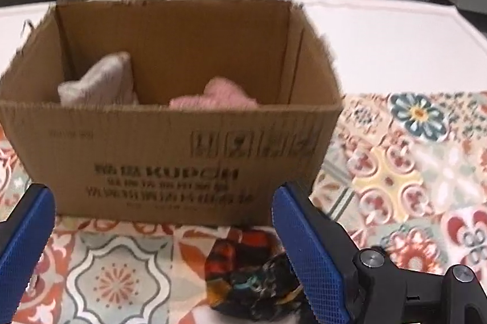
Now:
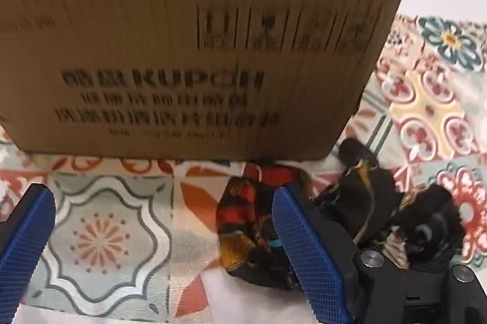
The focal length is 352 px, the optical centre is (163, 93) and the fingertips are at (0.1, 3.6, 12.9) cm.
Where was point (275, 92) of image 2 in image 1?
[248, 182]
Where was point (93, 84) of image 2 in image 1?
[117, 174]
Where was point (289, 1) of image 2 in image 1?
[253, 128]
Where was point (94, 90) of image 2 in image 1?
[117, 177]
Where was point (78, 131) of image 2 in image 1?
[102, 202]
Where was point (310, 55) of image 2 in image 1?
[270, 159]
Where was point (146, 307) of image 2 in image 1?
out of view
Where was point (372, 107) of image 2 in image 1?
[337, 181]
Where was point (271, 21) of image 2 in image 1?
[241, 140]
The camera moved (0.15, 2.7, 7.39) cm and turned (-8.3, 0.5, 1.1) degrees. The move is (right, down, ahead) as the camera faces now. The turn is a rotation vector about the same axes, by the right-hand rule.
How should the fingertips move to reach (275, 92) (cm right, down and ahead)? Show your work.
In image 1: (248, 182)
Lens distortion: too large to triangulate
Depth by eye ≈ 17.3 cm
Right of the camera ≈ 5.7 cm
Down from the camera ≈ 0.0 cm
Offset = (right, down, depth) − fingertips = (5.7, 0.0, 17.3) − (0.1, 3.6, 12.9) = (5.6, -3.6, 4.4) cm
If I closed now, would that point be between the fingertips? no
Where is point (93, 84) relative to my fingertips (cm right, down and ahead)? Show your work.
In image 1: (117, 174)
Lens distortion: small
Without the rotation = (117, 174) rotated by (8.3, -0.5, -1.1) degrees = (116, 123)
Shift in y = 123 − 84 = 39 px
Pixels from centre = 123 − 93 = 30 px
Depth = (focal length × move down − pixels from centre × move ahead) ÷ shift = (352 × 2.7 − 30 × 7.39) ÷ 39 = (950.4 − 221.7) ÷ 39 = 728.7 ÷ 39 = 18.7 cm
Right of the camera = (x − centre x) × depth ÷ focal length = (93 − 163) × 18.7 ÷ 352 = -3.7 cm
Down from the camera = (y − centre y) × depth ÷ focal length = (84 − 93) × 18.7 ÷ 352 = -0.5 cm
Offset = (right, down, depth) − fingertips = (-3.7, -0.5, 18.7) − (0.1, 3.6, 12.9) = (-3.8, -4.1, 5.8) cm
If I closed now, would that point be between the fingertips? no
